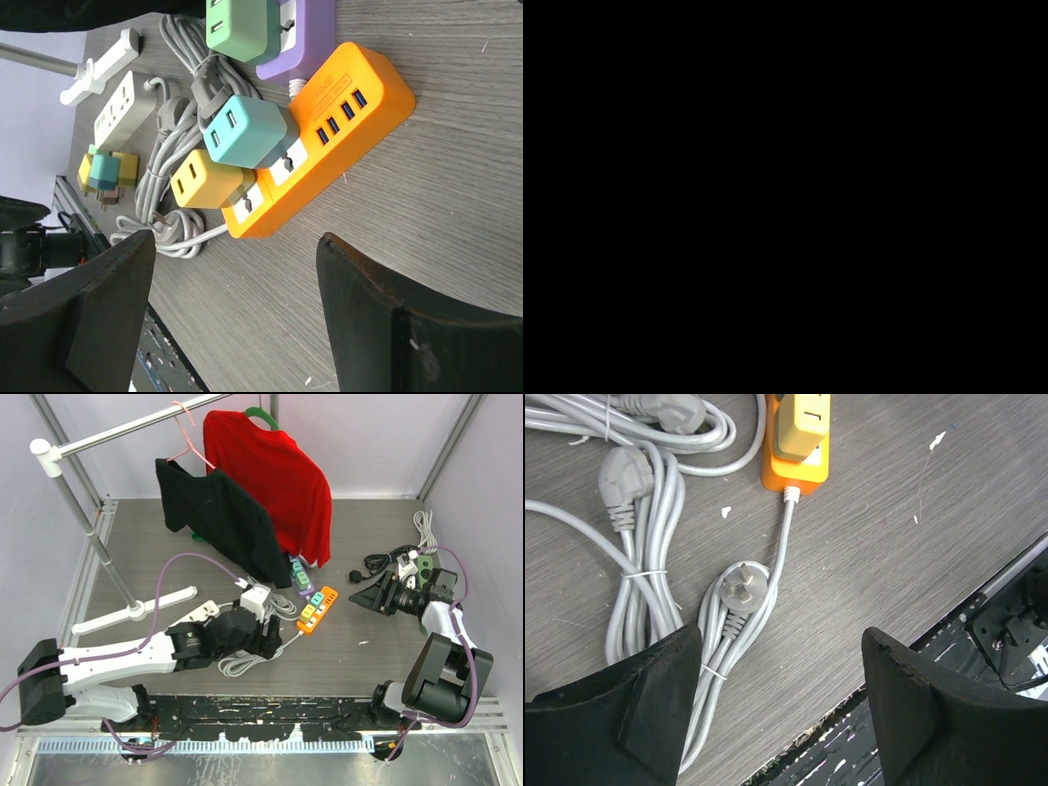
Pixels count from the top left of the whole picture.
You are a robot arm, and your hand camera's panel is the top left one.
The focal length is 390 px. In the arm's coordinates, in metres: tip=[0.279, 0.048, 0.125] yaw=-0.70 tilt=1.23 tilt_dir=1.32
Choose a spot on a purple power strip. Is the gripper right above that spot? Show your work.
Purple power strip: at (311, 13)
Going straight down, the gripper lands at: (392, 241)
Gap right in the picture ~ -0.031 m
Gap up in the picture ~ 0.147 m
Picture right, in the arm's axes = (cos(yaw), sin(yaw)) = (cos(-0.70), sin(-0.70)) = (0.765, -0.644)
Picture up, in the arm's axes = (-sin(yaw), cos(yaw)) = (0.644, 0.765)
Move = gap right * picture right + gap up * picture up = -0.031 * (0.765, -0.644) + 0.147 * (0.644, 0.765) = (0.071, 0.132) m
New position = tip + move = (0.279, 0.048) + (0.071, 0.132) = (0.350, 0.180) m
Distance to move = sqrt(0.071**2 + 0.132**2) = 0.150 m
Lined up (within 0.02 m)? 0.150 >= 0.02, so no
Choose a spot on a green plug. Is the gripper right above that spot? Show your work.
Green plug: at (242, 13)
Going straight down, the gripper lands at: (392, 241)
Gap right in the picture ~ -0.052 m
Gap up in the picture ~ 0.141 m
Picture right, in the arm's axes = (cos(yaw), sin(yaw)) = (cos(-0.70), sin(-0.70)) = (0.765, -0.644)
Picture up, in the arm's axes = (-sin(yaw), cos(yaw)) = (0.644, 0.765)
Move = gap right * picture right + gap up * picture up = -0.052 * (0.765, -0.644) + 0.141 * (0.644, 0.765) = (0.051, 0.141) m
New position = tip + move = (0.279, 0.048) + (0.051, 0.141) = (0.330, 0.189) m
Distance to move = sqrt(0.051**2 + 0.141**2) = 0.150 m
Lined up (within 0.02 m)? 0.150 >= 0.02, so no
